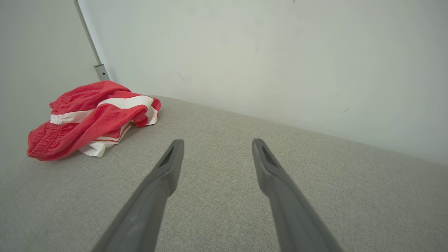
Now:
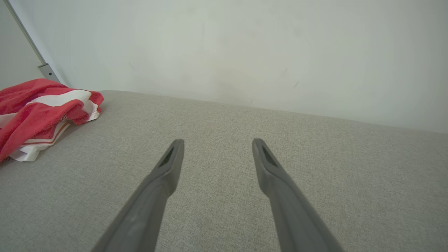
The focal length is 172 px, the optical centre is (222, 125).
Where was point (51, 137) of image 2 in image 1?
[118, 136]
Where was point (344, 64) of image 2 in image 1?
[402, 95]
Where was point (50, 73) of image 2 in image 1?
[103, 73]
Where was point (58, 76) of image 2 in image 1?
[110, 77]
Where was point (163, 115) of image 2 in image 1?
[217, 127]
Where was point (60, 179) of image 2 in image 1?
[129, 178]
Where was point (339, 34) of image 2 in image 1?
[400, 65]
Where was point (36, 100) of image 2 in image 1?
[107, 101]
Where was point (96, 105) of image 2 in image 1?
[156, 111]
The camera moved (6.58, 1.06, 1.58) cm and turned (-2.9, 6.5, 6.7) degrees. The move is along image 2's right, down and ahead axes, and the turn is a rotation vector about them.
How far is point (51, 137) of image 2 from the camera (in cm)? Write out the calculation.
Same point in image 1: (118, 136)
Lens distortion: too large to triangulate
Depth by eye ≈ 28.6 cm
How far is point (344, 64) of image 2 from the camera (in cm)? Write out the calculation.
Same point in image 1: (402, 95)
Lens distortion: too large to triangulate
Depth by eye ≈ 38.3 cm
